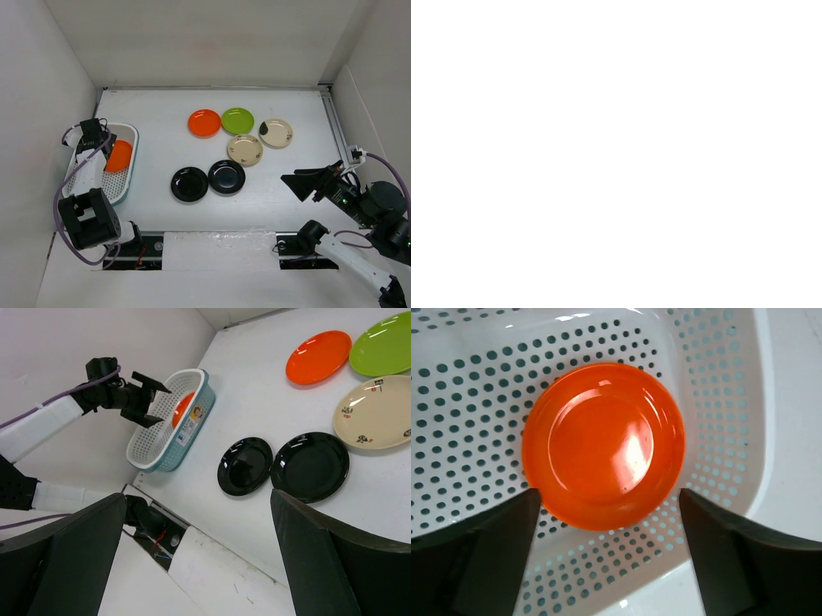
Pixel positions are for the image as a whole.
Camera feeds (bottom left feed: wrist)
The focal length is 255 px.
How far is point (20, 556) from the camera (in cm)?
6.6
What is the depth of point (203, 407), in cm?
76.1
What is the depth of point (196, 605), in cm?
51.9
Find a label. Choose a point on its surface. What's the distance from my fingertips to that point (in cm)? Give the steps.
Where the fingertips would meet: at (197, 496), depth ≈ 14.9 cm
Label: at (187, 428), depth ≈ 73.8 cm
Ahead = object depth - fingertip depth = 73.8 - 14.9 = 58.9 cm
Right of the fingertips ≈ -5.1 cm
Down from the fingertips ≈ -12.1 cm
Straight-line distance = √(ahead² + right² + down²) = √(58.9² + (-5.1)² + (-12.1)²) = 60.3 cm
